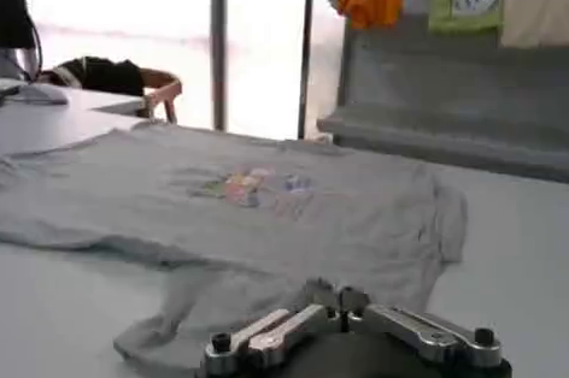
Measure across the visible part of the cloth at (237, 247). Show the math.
True span ~ 39.5 cm
Endpoints: (36, 247), (461, 247)
Span in the image = 461 - 36 = 425 px
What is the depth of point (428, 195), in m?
0.538
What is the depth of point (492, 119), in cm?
144.5
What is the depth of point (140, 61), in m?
2.084
